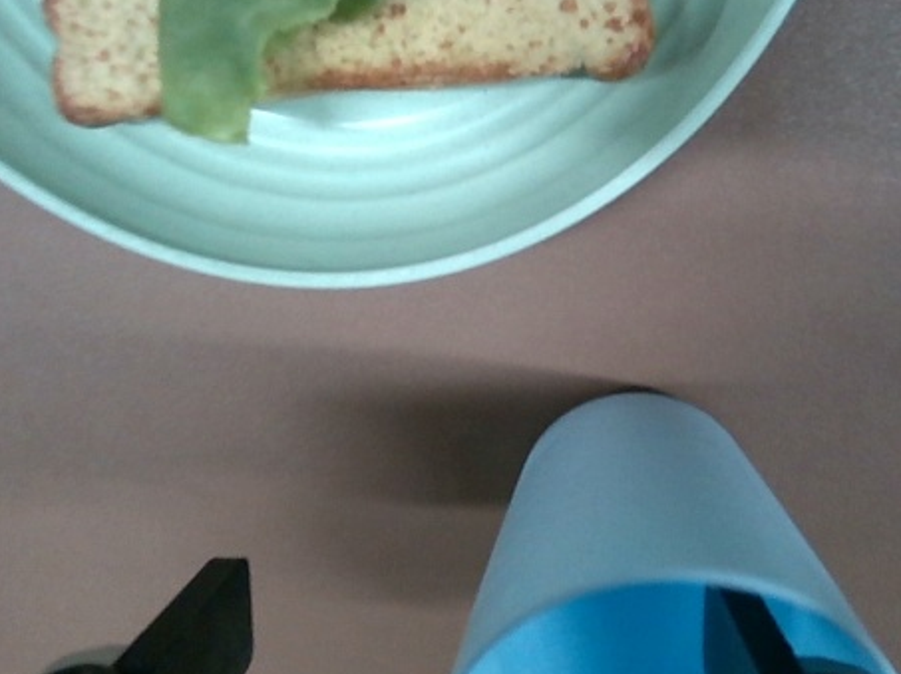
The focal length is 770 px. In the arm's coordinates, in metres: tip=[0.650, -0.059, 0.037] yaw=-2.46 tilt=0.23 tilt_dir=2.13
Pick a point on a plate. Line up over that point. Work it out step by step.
Plate: pixel (382, 207)
Where the gripper would land: (479, 606)
Error right in the picture ≈ -0.019 m
Error up in the picture ≈ 0.081 m
Picture right, in the arm's axes = (cos(yaw), sin(yaw)) = (cos(-2.46), sin(-2.46)) = (-0.777, -0.630)
Picture up, in the arm's axes = (-sin(yaw), cos(yaw)) = (0.630, -0.777)
Move = error right * picture right + error up * picture up = -0.019 * (-0.777, -0.630) + 0.081 * (0.630, -0.777) = (0.066, -0.051) m
Target = tip + move = (0.650, -0.059) + (0.066, -0.051) = (0.716, -0.110) m
Length of the move = sqrt(0.066^2 + (-0.051)^2) = 0.083 m
Lined up to begin with (within 0.02 m)? 0.083 >= 0.02, so no
